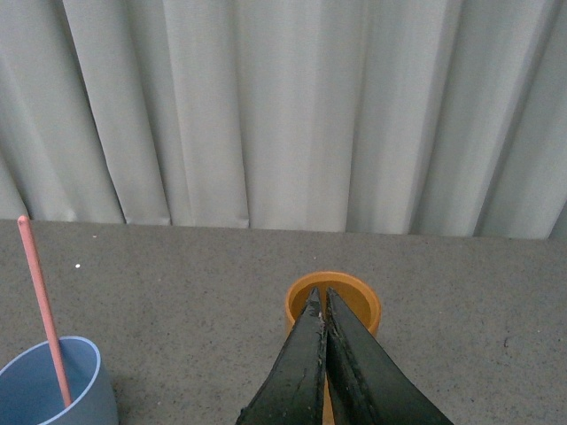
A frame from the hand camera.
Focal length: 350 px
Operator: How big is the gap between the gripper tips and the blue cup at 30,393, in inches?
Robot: About 12.4 in.
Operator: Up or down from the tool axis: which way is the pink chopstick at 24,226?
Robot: Down.
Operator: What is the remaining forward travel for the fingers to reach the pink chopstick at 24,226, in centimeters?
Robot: About 15.2 cm.
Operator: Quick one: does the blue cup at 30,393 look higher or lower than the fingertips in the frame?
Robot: Lower.
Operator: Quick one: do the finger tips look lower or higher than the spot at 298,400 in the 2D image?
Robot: Higher.
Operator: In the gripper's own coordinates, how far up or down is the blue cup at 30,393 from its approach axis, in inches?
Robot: 8.0 in down.
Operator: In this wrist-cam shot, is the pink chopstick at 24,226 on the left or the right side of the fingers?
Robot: Left.
